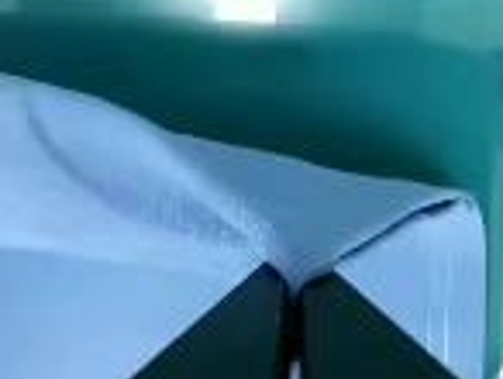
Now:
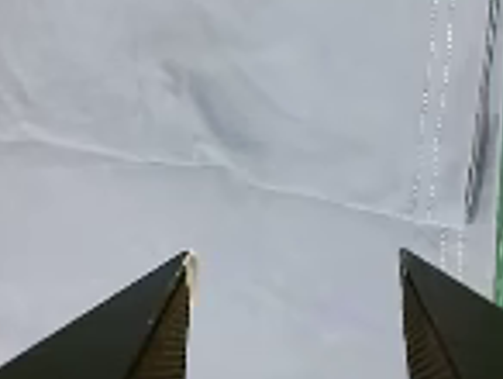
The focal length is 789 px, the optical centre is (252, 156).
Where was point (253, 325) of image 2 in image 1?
out of view
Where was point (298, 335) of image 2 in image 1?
out of view
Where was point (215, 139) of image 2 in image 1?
hidden
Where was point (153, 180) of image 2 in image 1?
out of view
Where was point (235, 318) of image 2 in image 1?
out of view
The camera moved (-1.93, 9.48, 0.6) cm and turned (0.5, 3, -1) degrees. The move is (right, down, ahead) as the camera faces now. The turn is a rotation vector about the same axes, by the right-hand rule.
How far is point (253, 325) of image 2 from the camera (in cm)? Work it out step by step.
Same point in image 1: out of view, so can't triangulate
Depth by eye ≈ 35.6 cm
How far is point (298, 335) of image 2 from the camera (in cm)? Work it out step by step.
Same point in image 1: out of view, so can't triangulate
Depth by eye ≈ 35.0 cm
